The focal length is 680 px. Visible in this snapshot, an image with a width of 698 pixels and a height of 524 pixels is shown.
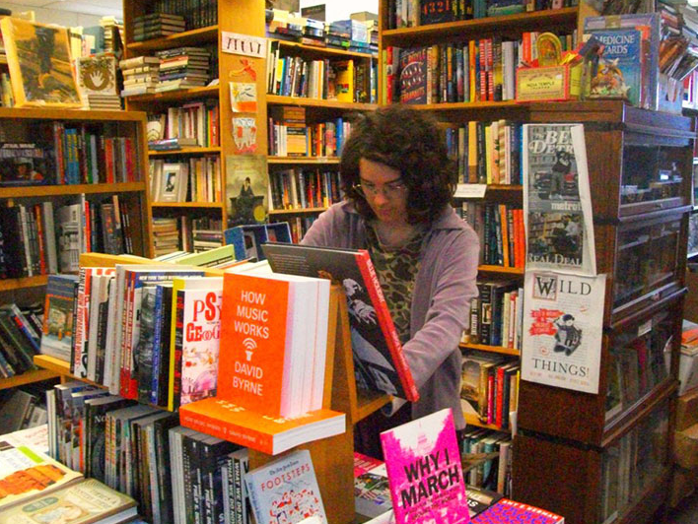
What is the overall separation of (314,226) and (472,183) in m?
1.30

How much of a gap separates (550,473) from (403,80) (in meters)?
1.96

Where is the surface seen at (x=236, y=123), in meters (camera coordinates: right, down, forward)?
(-0.66, -0.81, 3.97)

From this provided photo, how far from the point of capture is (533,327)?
2.35 metres

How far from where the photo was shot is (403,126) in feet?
5.97

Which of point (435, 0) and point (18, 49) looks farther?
point (435, 0)

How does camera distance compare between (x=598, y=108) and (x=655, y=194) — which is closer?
(x=598, y=108)

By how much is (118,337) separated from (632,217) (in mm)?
1653

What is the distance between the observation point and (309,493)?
3.97 feet

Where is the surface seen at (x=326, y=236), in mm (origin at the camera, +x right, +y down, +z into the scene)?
(-64, -73, 1974)

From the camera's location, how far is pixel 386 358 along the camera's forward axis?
1250 millimetres

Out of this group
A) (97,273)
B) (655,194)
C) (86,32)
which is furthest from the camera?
(86,32)

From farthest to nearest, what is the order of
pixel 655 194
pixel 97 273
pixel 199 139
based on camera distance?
pixel 199 139, pixel 655 194, pixel 97 273

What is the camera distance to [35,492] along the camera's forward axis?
57.8 inches

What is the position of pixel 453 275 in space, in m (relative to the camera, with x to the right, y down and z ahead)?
(0.26, 0.03, 1.71)

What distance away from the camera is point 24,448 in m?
1.74

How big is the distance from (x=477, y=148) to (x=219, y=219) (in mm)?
1895

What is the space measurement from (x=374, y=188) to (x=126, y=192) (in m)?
1.61

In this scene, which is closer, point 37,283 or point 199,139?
point 37,283

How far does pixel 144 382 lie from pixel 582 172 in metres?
1.49

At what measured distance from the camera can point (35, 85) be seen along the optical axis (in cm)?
264

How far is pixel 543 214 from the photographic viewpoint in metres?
2.26

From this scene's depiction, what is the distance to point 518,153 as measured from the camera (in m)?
2.97
